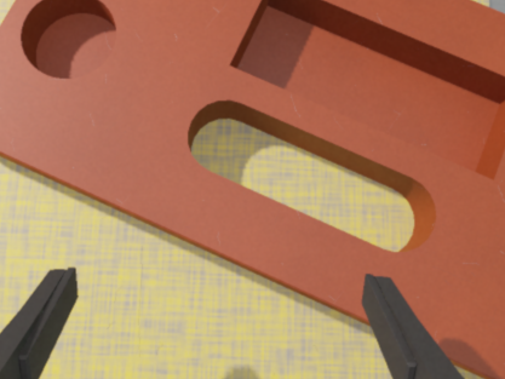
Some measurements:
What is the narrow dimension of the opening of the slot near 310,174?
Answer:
2.3 centimetres
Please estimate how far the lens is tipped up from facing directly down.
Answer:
11 degrees
